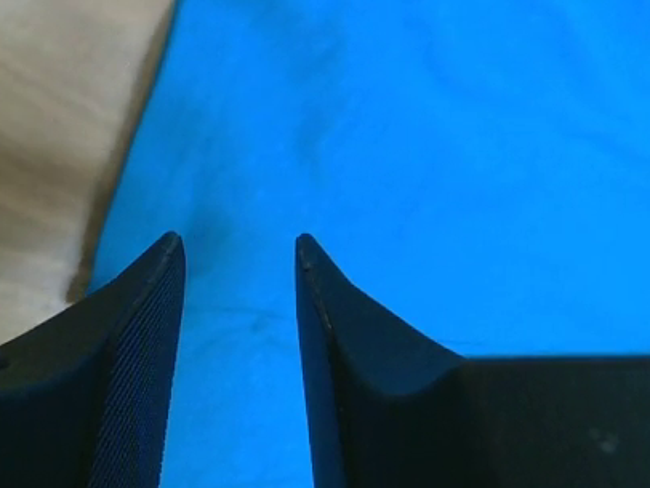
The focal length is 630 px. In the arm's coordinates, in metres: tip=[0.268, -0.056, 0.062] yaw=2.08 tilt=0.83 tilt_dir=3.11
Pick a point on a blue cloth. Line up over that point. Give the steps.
Blue cloth: at (426, 74)
Where the gripper would land: (165, 208)
Error right in the image ≈ 0.099 m
Error up in the image ≈ 0.038 m
Image right, in the arm's axes = (cos(yaw), sin(yaw)) = (cos(2.08), sin(2.08)) = (-0.487, 0.873)
Image up, in the arm's axes = (-sin(yaw), cos(yaw)) = (-0.873, -0.487)
Move = error right × image right + error up × image up = 0.099 × (-0.487, 0.873) + 0.038 × (-0.873, -0.487) = (-0.081, 0.068) m
Target = tip + move = (0.268, -0.056) + (-0.081, 0.068) = (0.187, 0.012) m
Length of the move = √((-0.081)² + 0.068²) = 0.106 m
Already lined up (within 0.02 m)? 0.106 ≥ 0.02, so no
